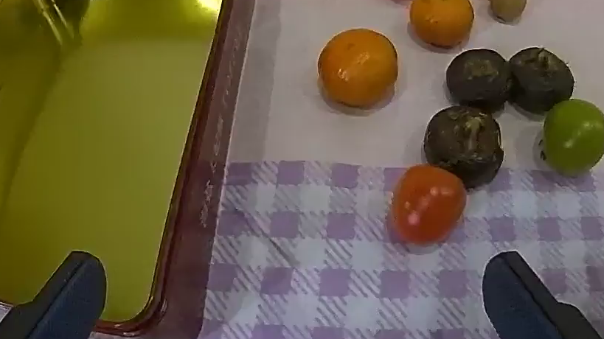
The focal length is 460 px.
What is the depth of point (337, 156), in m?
0.221
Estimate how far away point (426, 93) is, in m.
0.239
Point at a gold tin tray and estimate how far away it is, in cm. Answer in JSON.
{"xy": [77, 124], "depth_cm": 24.5}
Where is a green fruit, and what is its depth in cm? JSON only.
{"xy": [577, 133], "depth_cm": 18.4}
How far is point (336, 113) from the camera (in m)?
0.236
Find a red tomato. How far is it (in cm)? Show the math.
Position in the image: (429, 197)
Endpoints: (418, 243), (437, 167)
Span in the image = √((437 - 418)² + (243 - 167)²) = 78 px
Actual span ≈ 3.3 cm
Distance = focal length · actual span / span in the image = 460 · 3.3 / 78 = 19.5 cm
